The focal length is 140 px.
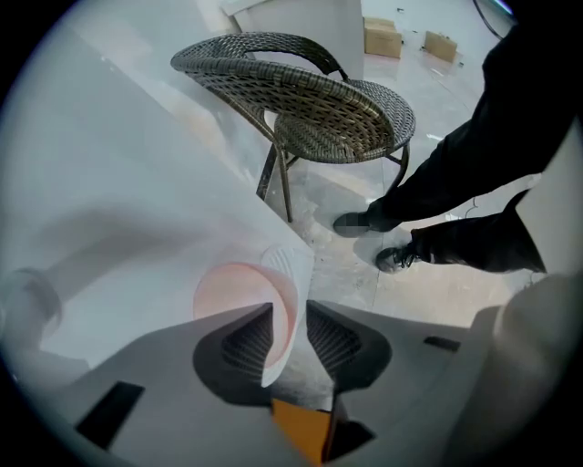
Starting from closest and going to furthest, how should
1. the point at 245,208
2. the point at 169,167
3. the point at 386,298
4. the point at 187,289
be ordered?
the point at 169,167 → the point at 187,289 → the point at 245,208 → the point at 386,298

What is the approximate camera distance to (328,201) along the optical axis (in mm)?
656

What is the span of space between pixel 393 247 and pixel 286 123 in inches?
25.73

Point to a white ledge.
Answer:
(138, 183)

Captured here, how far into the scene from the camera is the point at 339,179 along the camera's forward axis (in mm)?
663

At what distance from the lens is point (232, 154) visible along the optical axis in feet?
1.514

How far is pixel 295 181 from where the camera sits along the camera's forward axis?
71.7 cm

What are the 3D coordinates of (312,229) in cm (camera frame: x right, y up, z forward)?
(10.2, 2.5, 64.8)

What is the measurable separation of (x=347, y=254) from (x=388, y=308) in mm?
314

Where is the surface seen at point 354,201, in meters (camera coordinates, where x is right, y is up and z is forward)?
(0.309, 0.163, 0.625)

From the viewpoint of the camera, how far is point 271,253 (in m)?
0.173

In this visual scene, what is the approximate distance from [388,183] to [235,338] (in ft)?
2.679

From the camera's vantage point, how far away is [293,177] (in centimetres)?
72.3

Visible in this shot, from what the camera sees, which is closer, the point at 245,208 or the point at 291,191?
the point at 245,208

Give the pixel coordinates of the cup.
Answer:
(238, 287)

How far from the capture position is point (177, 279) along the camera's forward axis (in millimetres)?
65

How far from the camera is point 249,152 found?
1.806ft

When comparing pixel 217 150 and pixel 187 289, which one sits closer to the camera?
pixel 187 289

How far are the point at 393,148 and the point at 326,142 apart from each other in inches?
6.31
